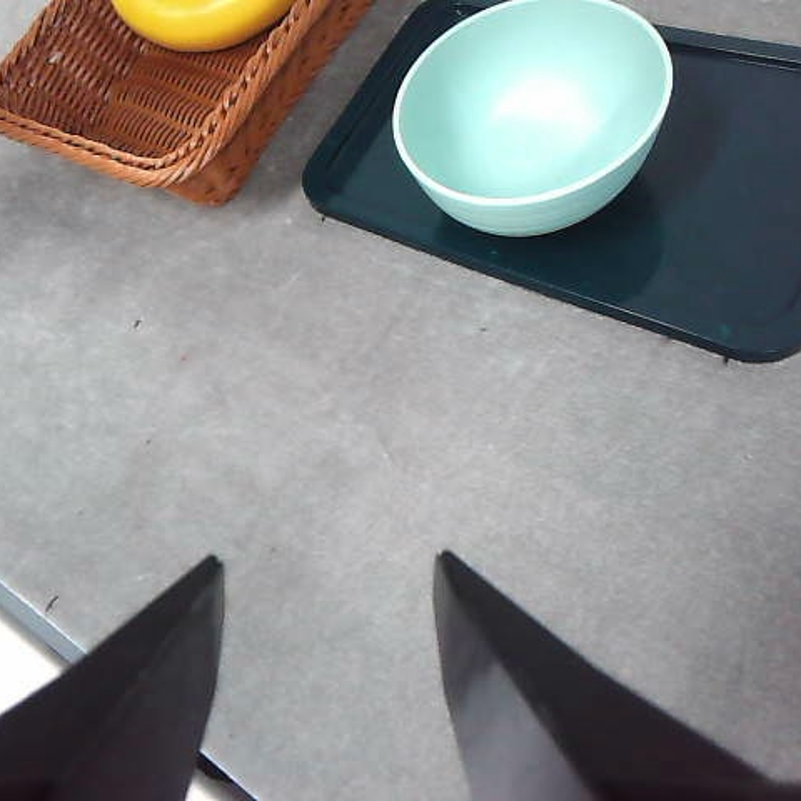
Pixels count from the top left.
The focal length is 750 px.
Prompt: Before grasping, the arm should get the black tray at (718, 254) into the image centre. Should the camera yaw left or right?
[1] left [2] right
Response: [2]

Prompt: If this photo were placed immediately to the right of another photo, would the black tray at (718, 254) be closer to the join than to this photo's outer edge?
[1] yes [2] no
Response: [2]

